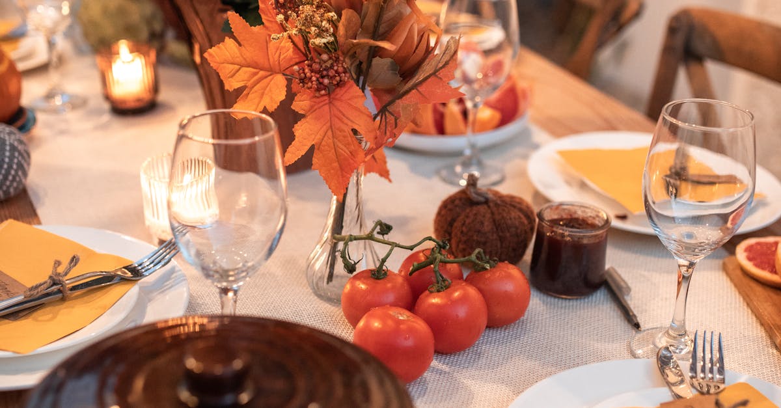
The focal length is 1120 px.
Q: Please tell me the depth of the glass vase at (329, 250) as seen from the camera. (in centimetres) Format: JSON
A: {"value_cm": 92.1}
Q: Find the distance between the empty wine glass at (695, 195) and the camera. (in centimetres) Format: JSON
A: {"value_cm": 83.2}
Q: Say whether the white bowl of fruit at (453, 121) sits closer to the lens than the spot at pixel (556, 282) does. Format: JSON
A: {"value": false}
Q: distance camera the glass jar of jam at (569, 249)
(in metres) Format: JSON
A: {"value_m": 0.913}
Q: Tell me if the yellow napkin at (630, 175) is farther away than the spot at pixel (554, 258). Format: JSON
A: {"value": true}
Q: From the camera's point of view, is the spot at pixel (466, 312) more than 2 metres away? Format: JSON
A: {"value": false}
